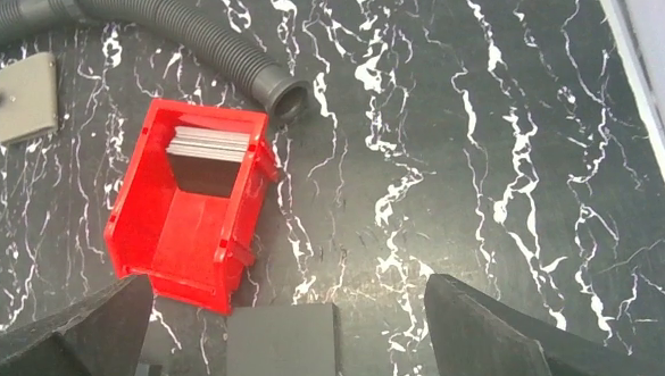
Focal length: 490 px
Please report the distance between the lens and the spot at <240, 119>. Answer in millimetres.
450mm

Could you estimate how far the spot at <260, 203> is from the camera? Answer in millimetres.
492mm

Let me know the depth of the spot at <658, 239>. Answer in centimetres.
44.0cm

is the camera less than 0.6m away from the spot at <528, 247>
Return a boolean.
True

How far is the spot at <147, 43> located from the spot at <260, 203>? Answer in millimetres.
263mm

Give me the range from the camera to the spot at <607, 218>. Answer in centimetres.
45.2cm

